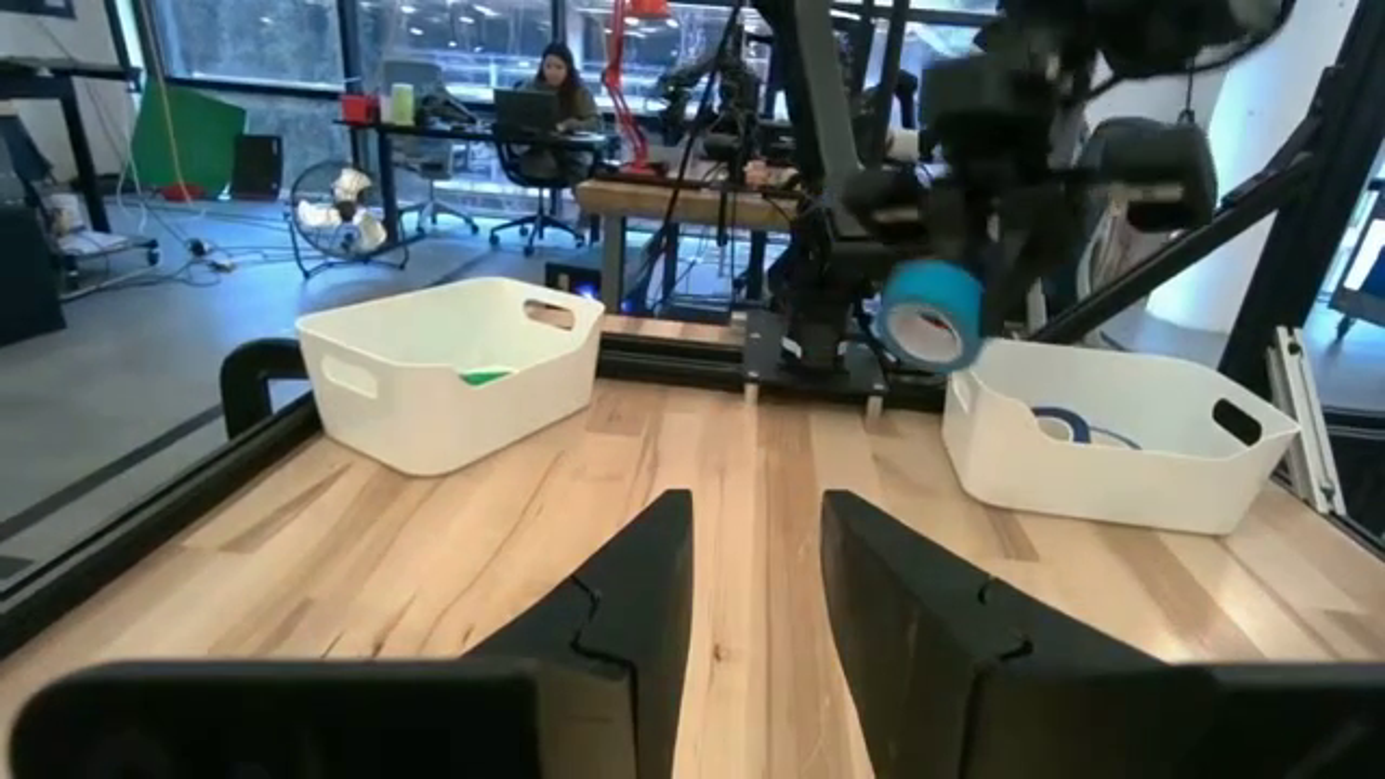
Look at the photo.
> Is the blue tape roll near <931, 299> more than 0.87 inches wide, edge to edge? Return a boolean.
True
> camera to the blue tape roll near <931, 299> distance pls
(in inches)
14.7
